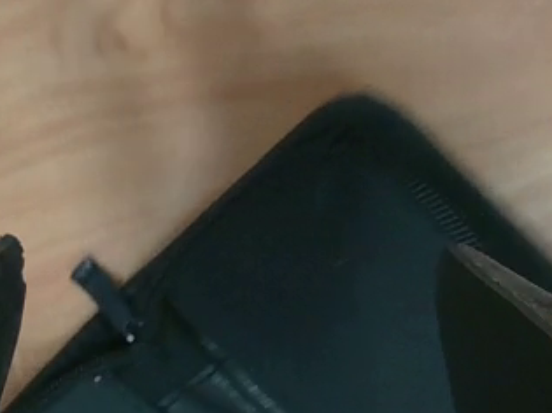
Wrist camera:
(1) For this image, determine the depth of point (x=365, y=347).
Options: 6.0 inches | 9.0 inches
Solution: 9.0 inches
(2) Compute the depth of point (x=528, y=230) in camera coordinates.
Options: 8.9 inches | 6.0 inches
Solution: 8.9 inches
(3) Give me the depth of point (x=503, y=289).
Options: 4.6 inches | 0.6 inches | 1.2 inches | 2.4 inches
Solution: 4.6 inches
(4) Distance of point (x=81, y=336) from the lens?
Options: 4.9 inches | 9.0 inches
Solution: 9.0 inches
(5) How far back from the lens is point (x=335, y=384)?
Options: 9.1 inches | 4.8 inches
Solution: 9.1 inches
